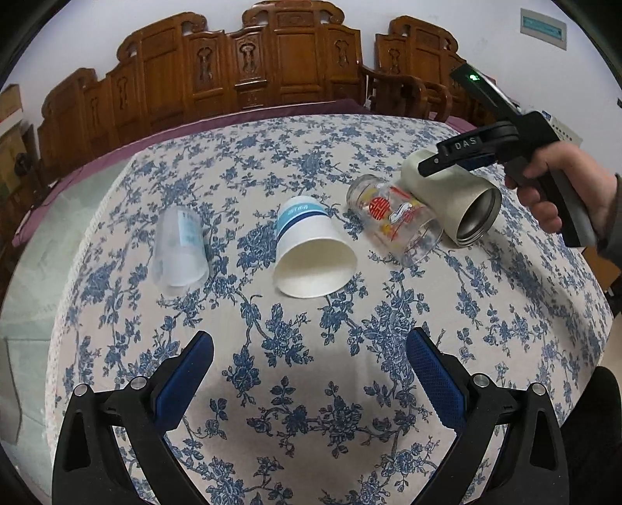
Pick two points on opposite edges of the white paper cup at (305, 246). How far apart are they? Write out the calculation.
Actual size ≈ 6.1 cm
Opposite edges: (276, 245), (351, 249)
Size in the image = √((351 − 276)² + (249 − 245)²) = 75 px
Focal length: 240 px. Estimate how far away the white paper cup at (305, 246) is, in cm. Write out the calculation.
Depth = focal length × actual size / size in the image = 240 × 6.1 / 75 = 19.5 cm
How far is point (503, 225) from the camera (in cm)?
30.2
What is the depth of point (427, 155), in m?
0.282
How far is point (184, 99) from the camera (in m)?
0.878
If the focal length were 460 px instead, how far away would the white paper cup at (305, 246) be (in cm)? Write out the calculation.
Depth = focal length × actual size / size in the image = 460 × 6.1 / 75 = 37.4 cm
